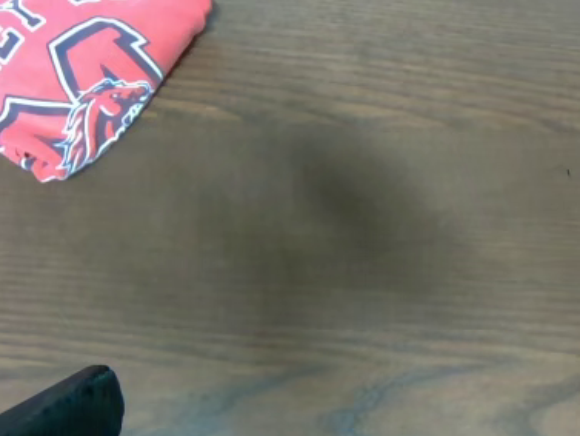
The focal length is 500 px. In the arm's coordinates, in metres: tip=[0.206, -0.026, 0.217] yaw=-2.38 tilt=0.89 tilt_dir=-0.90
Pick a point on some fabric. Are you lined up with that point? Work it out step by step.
Fabric: pixel (34, 33)
Spot straight below the gripper: (312, 424)
Offset right in the image ≈ -0.199 m
Offset up in the image ≈ 0.239 m
Image right, in the arm's axes = (cos(yaw), sin(yaw)) = (cos(-2.38), sin(-2.38)) = (-0.724, -0.690)
Image up, in the arm's axes = (-sin(yaw), cos(yaw)) = (0.690, -0.724)
Move = offset right × image right + offset up × image up = -0.199 × (-0.724, -0.690) + 0.239 × (0.690, -0.724) = (0.309, -0.036) m
Goal = tip + move = (0.206, -0.026) + (0.309, -0.036) = (0.515, -0.062) m
Distance to move = √(0.309² + (-0.036)²) = 0.311 m
Lined up (within 0.02 m)? 0.311 ≥ 0.02, so no
